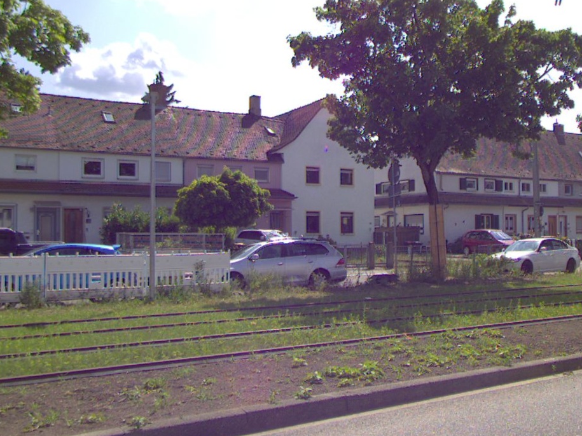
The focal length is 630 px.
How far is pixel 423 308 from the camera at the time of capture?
1187cm

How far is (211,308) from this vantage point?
12140mm

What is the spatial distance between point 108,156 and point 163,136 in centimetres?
354

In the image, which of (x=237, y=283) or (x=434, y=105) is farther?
(x=434, y=105)

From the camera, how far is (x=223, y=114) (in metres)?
39.8

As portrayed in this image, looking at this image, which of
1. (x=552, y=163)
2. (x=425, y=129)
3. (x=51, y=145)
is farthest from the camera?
(x=552, y=163)

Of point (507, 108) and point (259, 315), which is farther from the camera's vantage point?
point (507, 108)

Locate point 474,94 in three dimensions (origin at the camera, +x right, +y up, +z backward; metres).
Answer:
(5.50, 3.55, -18.58)

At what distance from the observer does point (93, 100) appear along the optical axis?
35799mm

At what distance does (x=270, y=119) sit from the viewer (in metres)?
41.5

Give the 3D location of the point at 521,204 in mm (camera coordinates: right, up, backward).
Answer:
(17610, 1015, -47470)

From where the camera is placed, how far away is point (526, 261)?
2250 centimetres

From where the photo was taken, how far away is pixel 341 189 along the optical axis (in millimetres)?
39434

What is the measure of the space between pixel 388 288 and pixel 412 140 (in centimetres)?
510

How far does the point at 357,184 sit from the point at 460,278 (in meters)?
22.3

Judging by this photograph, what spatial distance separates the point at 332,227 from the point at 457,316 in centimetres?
2881

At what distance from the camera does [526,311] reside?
11275 millimetres

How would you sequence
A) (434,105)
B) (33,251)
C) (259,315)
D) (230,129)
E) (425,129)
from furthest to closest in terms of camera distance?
1. (230,129)
2. (425,129)
3. (434,105)
4. (33,251)
5. (259,315)

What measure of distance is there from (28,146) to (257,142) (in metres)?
13.0

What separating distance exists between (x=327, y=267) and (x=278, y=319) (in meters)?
7.12

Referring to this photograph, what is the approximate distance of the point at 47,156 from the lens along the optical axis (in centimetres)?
3102

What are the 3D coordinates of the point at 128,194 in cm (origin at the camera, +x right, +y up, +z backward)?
(-843, 118, -3283)

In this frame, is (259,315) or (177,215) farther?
(177,215)
